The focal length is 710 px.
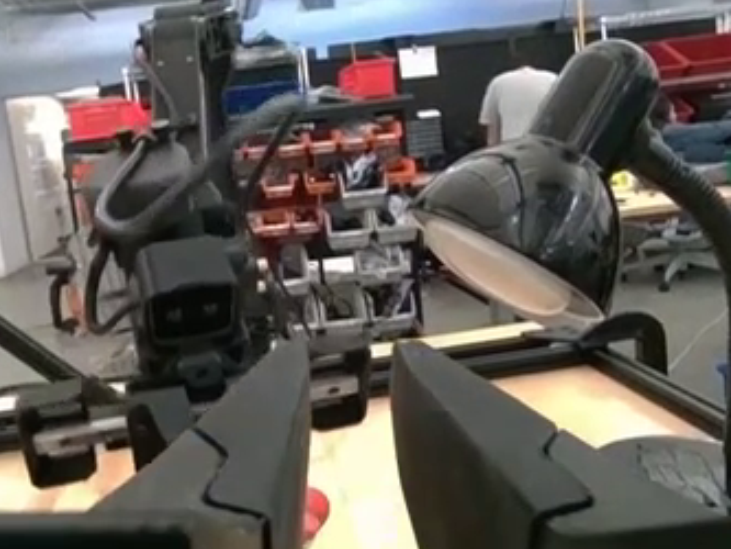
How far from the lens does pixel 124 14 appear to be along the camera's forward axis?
185.76 inches

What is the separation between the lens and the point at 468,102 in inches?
183.32

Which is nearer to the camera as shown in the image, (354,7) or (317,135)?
(317,135)

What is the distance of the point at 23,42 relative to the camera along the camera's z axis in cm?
457.3

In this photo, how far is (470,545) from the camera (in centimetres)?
7.5

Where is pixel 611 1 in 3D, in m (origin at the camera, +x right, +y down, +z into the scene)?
(1.666, -1.882, 5.022)

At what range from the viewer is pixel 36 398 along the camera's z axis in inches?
13.30

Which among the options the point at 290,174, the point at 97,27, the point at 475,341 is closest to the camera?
the point at 475,341

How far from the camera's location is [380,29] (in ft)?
15.80

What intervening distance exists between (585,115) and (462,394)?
363mm

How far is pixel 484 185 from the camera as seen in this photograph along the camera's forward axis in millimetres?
408

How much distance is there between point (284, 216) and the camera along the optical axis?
2.19m

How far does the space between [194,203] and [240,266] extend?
0.05 m

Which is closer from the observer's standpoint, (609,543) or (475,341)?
(609,543)

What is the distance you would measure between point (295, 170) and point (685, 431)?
5.593 feet

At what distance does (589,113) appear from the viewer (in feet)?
1.36

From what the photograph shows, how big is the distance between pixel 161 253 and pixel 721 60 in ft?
13.55

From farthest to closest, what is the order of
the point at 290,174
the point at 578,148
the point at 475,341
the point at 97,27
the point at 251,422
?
the point at 97,27, the point at 290,174, the point at 475,341, the point at 578,148, the point at 251,422

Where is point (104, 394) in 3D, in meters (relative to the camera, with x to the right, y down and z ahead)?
(-0.139, 0.063, 0.363)

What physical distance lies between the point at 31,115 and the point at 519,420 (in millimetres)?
5240

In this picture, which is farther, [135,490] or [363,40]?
[363,40]

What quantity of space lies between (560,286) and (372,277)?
1.83 metres

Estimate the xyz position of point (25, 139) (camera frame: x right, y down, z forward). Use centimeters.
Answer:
(-236.9, -93.8, 464.5)
